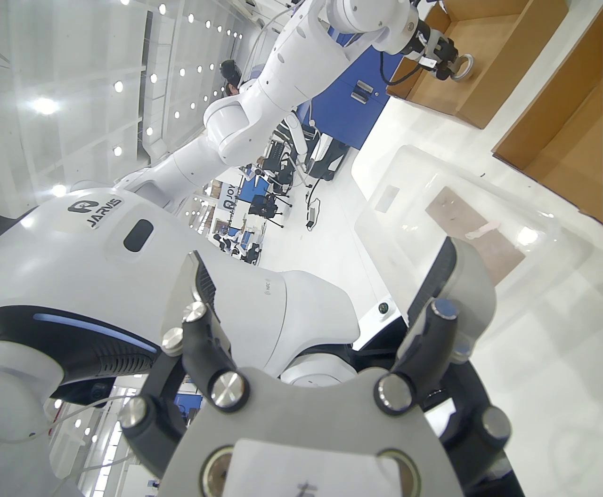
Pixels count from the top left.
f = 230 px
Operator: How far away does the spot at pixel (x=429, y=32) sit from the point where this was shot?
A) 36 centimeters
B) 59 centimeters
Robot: A
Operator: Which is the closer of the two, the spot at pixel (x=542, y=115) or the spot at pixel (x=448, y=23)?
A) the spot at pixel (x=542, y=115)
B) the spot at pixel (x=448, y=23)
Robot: A
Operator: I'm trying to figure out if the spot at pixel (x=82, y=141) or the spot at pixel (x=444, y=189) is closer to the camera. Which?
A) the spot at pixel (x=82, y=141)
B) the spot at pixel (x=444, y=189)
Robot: B
